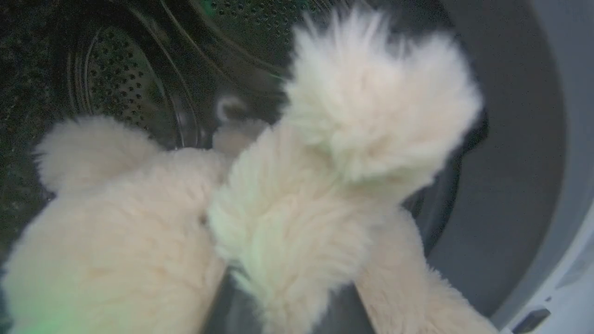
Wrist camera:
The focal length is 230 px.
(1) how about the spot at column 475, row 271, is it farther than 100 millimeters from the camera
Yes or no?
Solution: yes
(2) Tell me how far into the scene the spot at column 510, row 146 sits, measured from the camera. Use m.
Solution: Approximately 0.101 meters.
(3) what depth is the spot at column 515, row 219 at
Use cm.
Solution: Maybe 10.8 centimeters.
